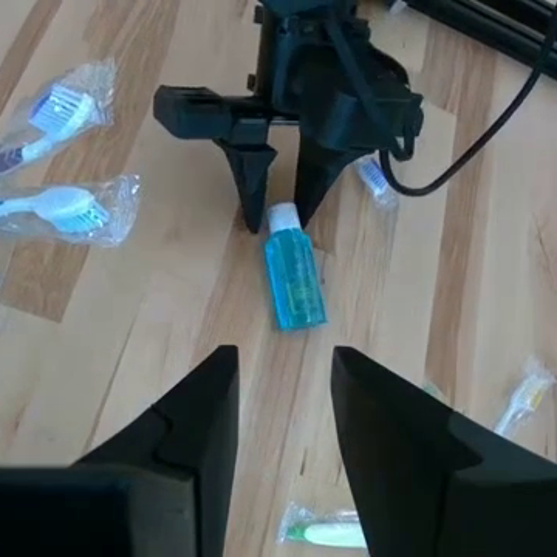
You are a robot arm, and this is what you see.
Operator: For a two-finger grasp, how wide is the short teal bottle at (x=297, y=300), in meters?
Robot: About 0.034 m across.
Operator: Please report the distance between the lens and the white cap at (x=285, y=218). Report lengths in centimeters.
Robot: Approximately 35.9 cm.
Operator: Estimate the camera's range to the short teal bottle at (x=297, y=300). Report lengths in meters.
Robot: The short teal bottle at (x=297, y=300) sits about 0.345 m away.
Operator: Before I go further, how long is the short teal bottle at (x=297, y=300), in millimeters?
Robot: Roughly 89 mm at its longest.
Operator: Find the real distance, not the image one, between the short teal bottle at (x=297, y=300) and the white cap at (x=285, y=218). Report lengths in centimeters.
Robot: About 6.0 cm.
